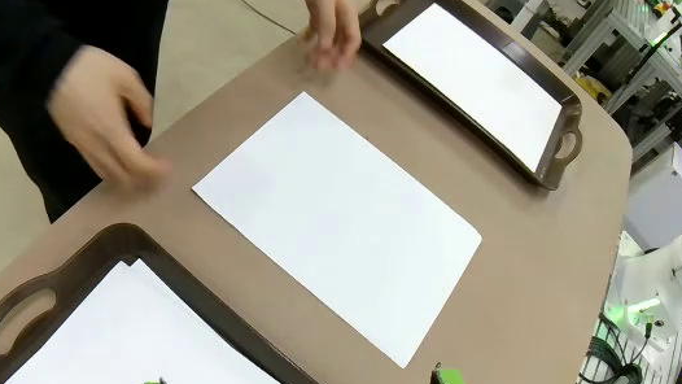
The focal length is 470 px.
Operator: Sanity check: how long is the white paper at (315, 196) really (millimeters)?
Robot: 295 millimeters
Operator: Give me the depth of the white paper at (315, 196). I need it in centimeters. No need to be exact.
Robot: 53 centimeters
